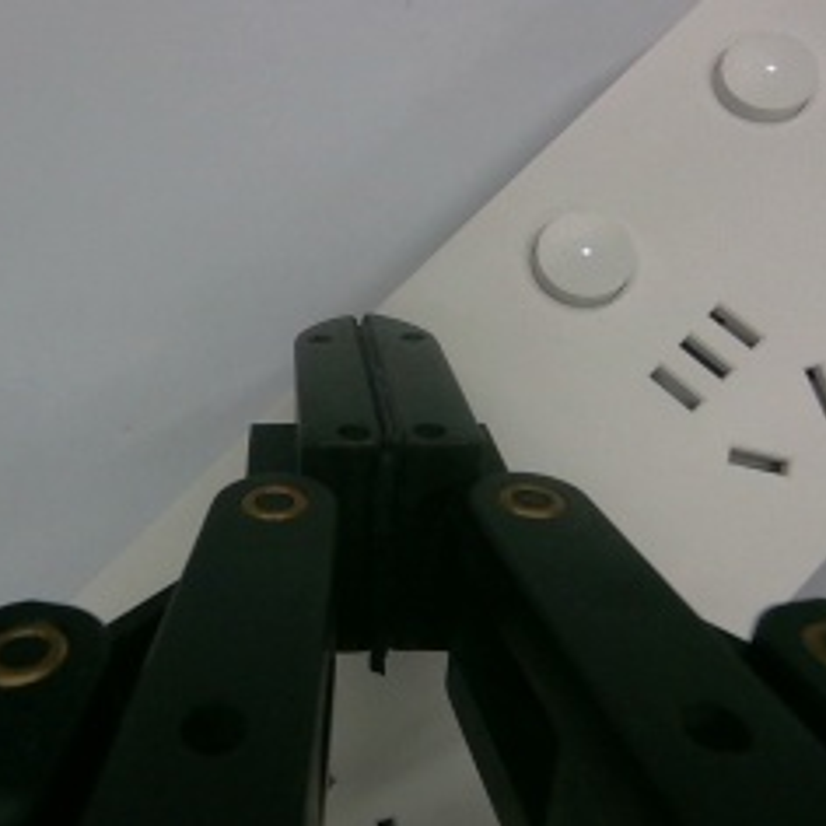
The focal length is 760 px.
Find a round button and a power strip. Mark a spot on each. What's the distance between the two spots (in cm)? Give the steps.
Round button: pixel (768, 64), depth ≈ 11.4 cm
Power strip: pixel (736, 292), depth ≈ 10.7 cm
Difference across the image ≈ 3.7 cm
Depth difference = 11.4 - 10.7 = 0.7 cm
Distance = sqrt(difference across the image^2 + depth difference^2) = sqrt(3.7^2 + 0.7^2) = 3.8 cm
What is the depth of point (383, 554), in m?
0.082
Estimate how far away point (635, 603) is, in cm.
6.2
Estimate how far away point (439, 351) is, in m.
0.103
